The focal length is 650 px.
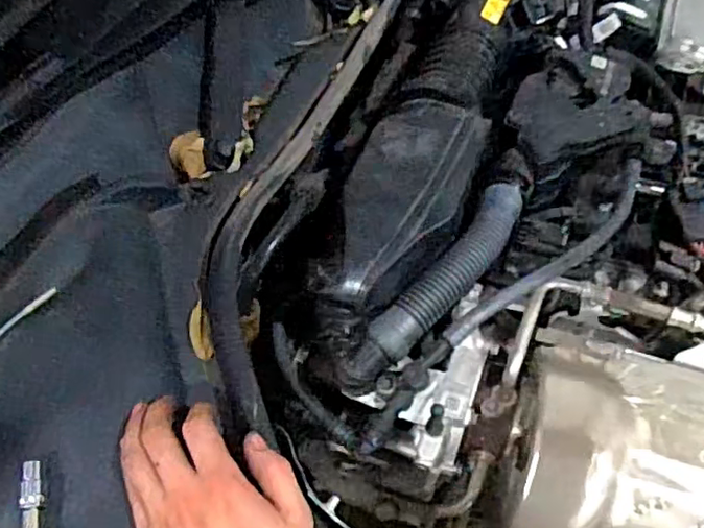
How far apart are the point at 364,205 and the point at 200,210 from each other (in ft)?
0.444

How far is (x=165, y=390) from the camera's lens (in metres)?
0.438

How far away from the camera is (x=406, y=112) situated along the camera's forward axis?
0.569m

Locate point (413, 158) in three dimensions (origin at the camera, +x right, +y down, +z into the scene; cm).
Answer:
(4.6, -8.3, 52.8)

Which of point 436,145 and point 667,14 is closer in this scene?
point 436,145

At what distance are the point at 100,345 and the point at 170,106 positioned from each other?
0.248 m

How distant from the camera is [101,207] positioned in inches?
19.30

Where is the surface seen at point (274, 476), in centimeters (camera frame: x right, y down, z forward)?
(-4.6, 12.4, 36.5)

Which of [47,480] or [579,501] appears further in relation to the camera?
[579,501]

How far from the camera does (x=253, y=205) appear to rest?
48.7 centimetres

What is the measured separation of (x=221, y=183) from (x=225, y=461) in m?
0.262

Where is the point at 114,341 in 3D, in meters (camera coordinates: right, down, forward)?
(-0.172, 0.056, 0.448)

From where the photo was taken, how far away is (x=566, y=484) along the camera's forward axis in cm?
45.3

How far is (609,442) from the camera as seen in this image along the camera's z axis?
45.7 centimetres

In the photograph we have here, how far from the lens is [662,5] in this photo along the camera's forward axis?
68.7 cm

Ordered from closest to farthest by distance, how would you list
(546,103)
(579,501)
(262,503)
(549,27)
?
(262,503)
(579,501)
(546,103)
(549,27)

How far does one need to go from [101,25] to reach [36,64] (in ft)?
0.241

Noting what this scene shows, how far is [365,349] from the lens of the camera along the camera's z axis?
0.478 m

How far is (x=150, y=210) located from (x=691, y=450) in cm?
43.8

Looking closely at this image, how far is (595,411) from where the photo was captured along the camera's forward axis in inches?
18.46

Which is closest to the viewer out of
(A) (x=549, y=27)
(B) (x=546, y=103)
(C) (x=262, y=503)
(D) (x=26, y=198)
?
(C) (x=262, y=503)

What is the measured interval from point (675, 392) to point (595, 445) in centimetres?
8.5

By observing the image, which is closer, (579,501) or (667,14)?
(579,501)
